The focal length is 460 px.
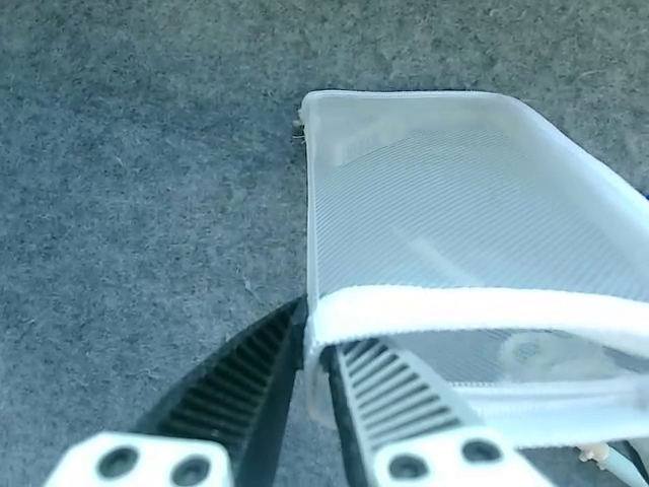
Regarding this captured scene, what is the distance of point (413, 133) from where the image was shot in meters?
0.275

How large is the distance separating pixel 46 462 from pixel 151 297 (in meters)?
0.121

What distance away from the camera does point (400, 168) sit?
261 mm

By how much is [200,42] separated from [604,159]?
0.857ft

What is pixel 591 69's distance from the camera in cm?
28.4

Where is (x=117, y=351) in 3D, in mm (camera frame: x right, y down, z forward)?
(-129, 68, 285)

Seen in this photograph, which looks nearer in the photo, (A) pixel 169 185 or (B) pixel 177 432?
(B) pixel 177 432

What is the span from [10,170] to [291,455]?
0.250 meters

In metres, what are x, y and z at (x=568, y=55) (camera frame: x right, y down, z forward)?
(0.151, -0.115, 0.284)

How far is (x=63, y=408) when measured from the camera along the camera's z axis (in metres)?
0.285

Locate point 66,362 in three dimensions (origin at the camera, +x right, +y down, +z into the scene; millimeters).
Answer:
(-160, 75, 286)

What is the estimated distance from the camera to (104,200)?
28.8 centimetres

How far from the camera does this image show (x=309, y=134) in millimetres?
281

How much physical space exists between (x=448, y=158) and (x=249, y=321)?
152 millimetres

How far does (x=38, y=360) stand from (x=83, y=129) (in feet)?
0.483

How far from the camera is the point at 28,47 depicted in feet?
0.963

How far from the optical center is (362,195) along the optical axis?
0.847 feet

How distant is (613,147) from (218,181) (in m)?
0.244

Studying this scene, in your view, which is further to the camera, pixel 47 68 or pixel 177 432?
pixel 47 68

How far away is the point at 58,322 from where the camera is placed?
0.941 feet

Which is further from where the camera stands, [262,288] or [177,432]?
[262,288]
